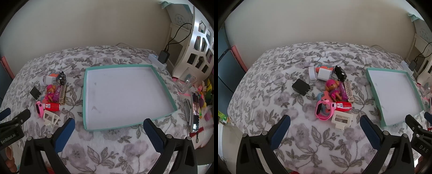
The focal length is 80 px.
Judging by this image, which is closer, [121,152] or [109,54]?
[121,152]

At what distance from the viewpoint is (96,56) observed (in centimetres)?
40.9

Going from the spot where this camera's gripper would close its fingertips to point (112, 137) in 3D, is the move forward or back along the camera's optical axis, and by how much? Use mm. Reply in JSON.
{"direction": "forward", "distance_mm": 67}

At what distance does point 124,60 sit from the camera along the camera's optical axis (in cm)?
38.7

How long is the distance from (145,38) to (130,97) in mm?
493

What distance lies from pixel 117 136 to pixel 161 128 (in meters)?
0.143

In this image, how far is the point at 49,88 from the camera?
0.817 ft

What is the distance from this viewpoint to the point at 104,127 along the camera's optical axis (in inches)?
8.32

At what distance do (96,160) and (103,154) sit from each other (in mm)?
28

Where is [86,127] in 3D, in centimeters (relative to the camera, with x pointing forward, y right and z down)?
(19.6, -5.7, 8.5)

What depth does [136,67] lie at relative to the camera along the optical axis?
1.081ft

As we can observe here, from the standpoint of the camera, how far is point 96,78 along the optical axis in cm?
31.2

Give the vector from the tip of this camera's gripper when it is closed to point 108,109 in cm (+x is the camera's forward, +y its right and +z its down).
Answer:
(11.2, -0.1, 0.8)

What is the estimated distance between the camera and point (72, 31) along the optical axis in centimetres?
42.3

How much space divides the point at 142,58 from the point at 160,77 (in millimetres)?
185

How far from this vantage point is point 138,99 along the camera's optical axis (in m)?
0.259

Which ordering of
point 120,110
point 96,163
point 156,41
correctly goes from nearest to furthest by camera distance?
point 96,163
point 120,110
point 156,41

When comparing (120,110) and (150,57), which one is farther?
(150,57)

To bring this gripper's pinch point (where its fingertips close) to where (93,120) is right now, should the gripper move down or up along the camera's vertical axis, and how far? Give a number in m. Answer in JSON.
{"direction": "down", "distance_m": 0.036}

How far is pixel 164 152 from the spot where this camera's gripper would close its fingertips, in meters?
0.098

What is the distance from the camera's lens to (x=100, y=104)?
0.821ft

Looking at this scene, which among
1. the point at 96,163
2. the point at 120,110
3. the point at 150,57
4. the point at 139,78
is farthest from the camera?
the point at 150,57

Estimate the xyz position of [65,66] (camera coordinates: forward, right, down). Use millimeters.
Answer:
(373, -226, -147)

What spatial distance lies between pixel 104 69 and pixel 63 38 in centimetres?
48.4

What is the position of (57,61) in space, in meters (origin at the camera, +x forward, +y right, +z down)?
(0.400, -0.311, -0.197)

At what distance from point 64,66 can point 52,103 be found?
23.5 centimetres

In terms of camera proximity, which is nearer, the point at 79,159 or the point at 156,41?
the point at 79,159
